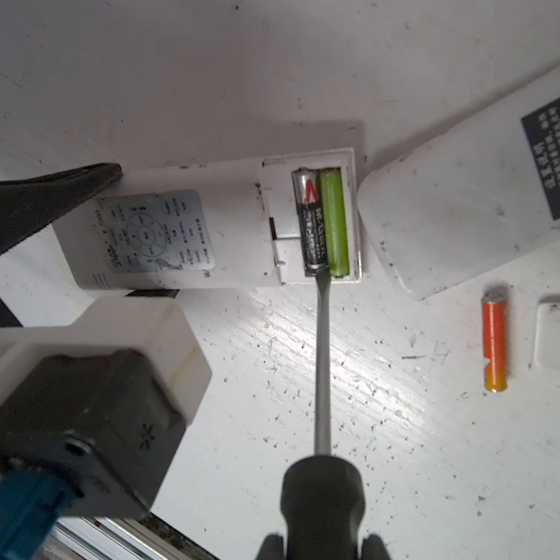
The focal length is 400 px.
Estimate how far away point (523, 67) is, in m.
0.15
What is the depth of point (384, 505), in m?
0.23
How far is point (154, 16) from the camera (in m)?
0.17
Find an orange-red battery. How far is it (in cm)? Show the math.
Position in the image: (495, 298)
Edge pixels: (494, 289), (494, 391)
Apparent size = 391 - 289 = 102 px
Physical size ≈ 4.4 cm
Distance from the camera = focal length · physical size / apparent size = 400 · 4.4 / 102 = 17.3 cm
